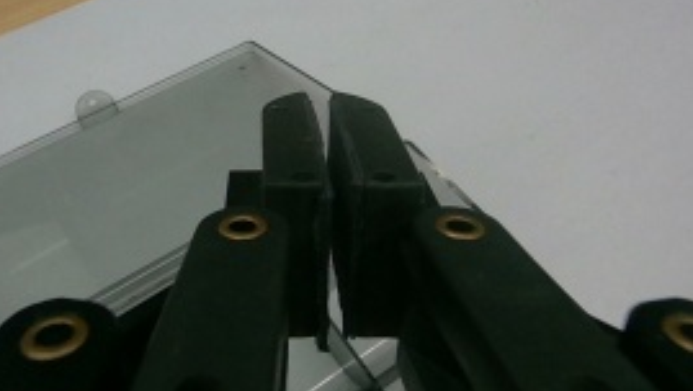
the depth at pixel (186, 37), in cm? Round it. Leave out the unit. 31
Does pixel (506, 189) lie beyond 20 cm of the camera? Yes
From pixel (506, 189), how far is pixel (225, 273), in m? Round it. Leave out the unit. 0.22
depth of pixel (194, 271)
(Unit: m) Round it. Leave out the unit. 0.07
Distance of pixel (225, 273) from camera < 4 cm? No
